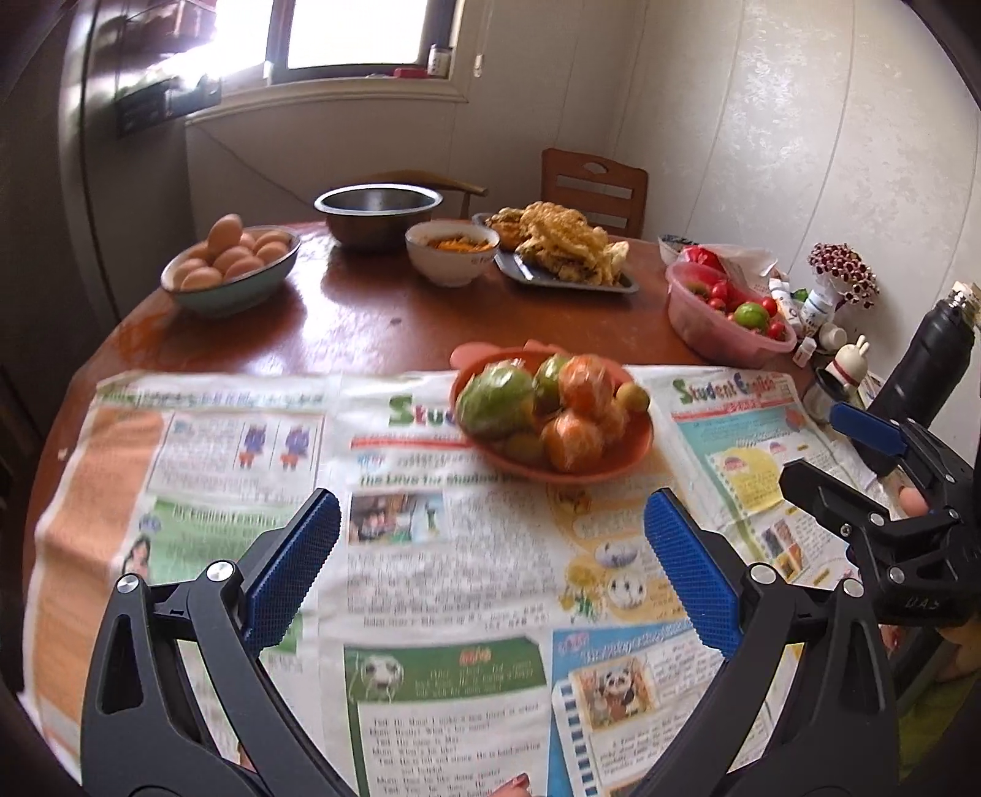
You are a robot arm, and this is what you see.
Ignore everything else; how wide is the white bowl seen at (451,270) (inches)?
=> Looks like 4.0 in.
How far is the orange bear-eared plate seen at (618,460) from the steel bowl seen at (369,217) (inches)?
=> About 15.8 in, straight-line.
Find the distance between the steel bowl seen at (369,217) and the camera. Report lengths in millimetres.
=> It's 427 mm away.
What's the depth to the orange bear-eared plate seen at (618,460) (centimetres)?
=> It's 26.0 cm away.
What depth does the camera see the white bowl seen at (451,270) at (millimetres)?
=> Its depth is about 413 mm.
